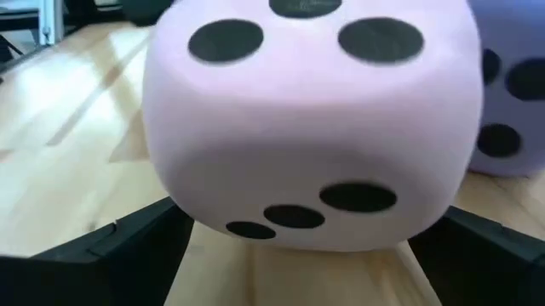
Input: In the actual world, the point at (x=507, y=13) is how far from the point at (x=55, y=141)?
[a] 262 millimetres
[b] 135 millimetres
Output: a
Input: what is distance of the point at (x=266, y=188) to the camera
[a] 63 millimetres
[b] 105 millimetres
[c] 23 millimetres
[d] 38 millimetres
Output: a
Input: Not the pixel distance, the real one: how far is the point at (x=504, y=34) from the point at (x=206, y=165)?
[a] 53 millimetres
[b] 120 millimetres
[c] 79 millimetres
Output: b
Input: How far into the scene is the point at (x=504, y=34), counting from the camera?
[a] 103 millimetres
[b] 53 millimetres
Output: a
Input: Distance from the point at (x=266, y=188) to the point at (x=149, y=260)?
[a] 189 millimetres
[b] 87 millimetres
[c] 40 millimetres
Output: c
